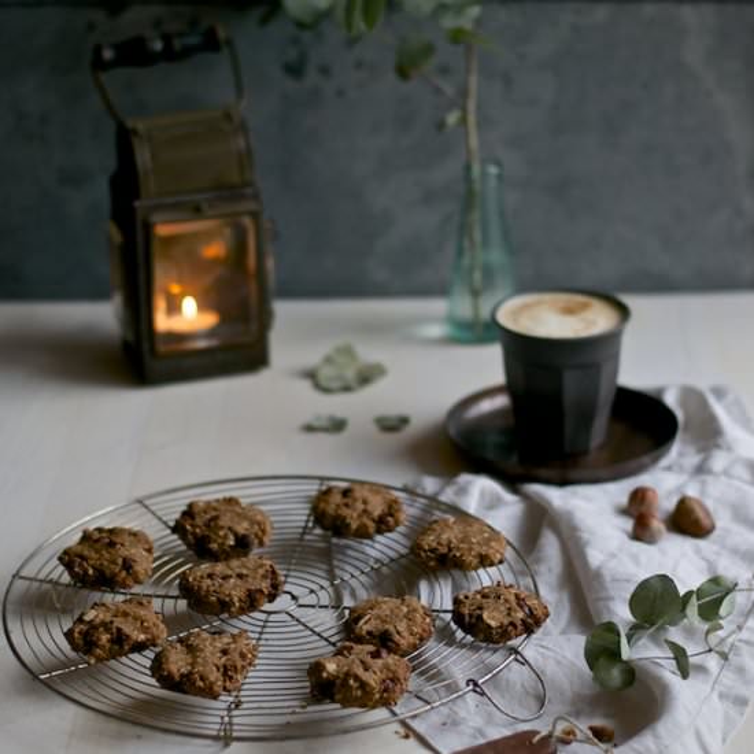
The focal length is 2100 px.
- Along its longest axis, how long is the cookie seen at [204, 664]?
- About 5.5 cm
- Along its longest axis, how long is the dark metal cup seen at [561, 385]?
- About 11.0 cm
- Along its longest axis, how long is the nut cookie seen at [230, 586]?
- About 5.7 cm
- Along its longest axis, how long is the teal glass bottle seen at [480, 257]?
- About 13.3 cm
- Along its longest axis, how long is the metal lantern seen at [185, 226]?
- About 23.6 cm
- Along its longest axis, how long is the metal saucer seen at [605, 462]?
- About 14.7 cm
